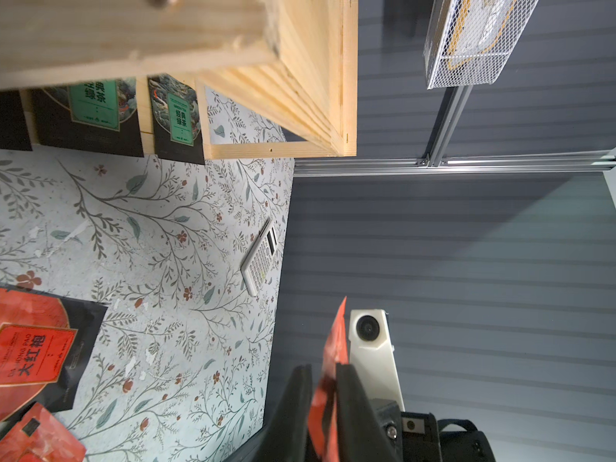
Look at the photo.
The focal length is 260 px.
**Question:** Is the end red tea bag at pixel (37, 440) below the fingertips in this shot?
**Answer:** Yes.

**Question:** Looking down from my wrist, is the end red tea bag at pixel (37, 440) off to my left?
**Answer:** Yes.

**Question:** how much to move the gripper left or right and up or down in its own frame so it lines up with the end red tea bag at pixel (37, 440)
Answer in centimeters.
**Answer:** You'd move 21.4 cm to the left and 13.2 cm down.

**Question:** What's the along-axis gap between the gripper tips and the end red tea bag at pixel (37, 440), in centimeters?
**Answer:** 4.5 cm from the fingertips.

